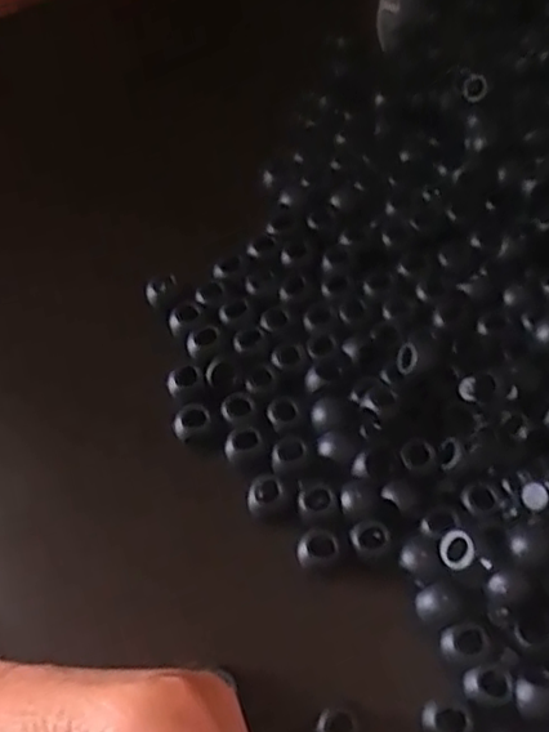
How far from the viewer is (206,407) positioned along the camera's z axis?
0.911 feet

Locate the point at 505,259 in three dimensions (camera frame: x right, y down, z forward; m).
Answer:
(0.089, -0.041, 0.300)

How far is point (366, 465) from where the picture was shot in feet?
0.865

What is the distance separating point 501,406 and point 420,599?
0.225 ft

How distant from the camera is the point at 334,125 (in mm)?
352

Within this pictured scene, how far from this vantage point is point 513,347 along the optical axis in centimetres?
28.5

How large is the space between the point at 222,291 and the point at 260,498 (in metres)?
0.083

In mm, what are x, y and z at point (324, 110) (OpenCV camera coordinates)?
(23, -118, 360)

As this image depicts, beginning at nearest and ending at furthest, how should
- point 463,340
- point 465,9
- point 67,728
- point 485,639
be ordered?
point 67,728, point 485,639, point 463,340, point 465,9

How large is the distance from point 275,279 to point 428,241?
64mm

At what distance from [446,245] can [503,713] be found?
0.172 meters

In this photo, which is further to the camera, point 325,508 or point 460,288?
point 460,288

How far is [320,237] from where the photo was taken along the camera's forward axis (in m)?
0.315

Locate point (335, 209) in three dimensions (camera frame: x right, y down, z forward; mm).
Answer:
(25, -65, 322)

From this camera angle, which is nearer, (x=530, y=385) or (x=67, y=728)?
(x=67, y=728)

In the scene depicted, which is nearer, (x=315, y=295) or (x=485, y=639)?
(x=485, y=639)

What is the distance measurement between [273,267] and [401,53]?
4.96 inches

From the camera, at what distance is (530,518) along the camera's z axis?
24.8cm

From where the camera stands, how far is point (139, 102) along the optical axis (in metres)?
0.560

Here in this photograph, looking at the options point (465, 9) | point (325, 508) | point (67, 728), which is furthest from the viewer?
point (465, 9)

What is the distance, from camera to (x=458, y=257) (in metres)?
0.309

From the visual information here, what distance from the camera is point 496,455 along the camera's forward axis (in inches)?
10.18

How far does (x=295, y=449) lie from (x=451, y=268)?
0.325 ft
